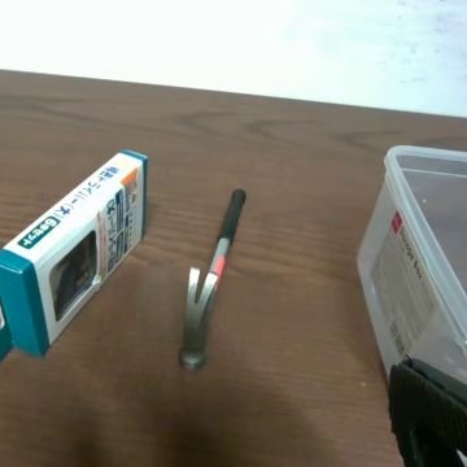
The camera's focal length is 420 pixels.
How far must the arm move sideways so the gripper is aligned with the box seen at [31, 287]?
0.079 metres left
The box seen at [31, 287] — how far ahead of the fingertips along the approach axis?
0.118 metres
